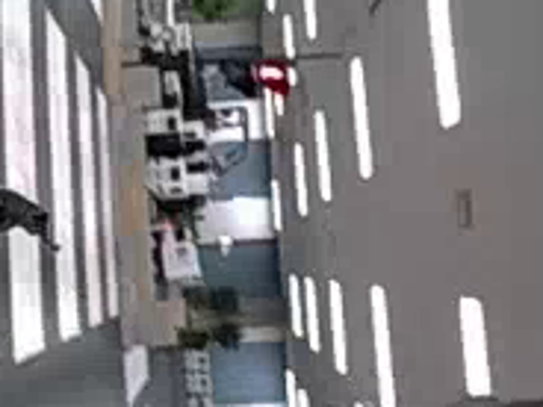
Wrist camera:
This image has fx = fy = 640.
In this photo, of the surface at (314, 75) and the surface at (7, 101), the one closer to the camera is the surface at (7, 101).
The distance from the camera to the surface at (334, 240) is 810 cm.
The surface at (151, 92) and the surface at (16, 266) differ in depth, and the closer of them is the surface at (16, 266).
From the camera's viewpoint, the closer of the surface at (213, 373) and the surface at (33, 402) is the surface at (33, 402).
